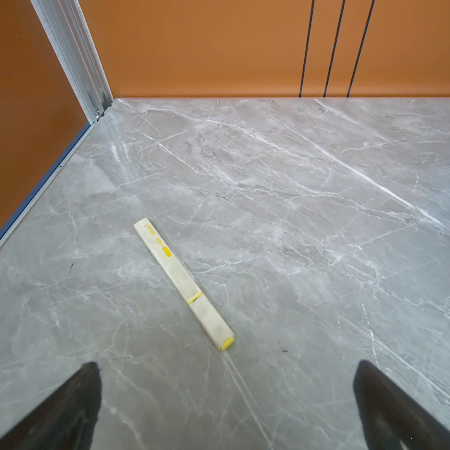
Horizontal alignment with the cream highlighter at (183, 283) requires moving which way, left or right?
left

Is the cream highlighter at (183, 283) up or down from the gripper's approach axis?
down

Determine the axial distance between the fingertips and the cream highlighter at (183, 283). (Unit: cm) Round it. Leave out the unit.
10

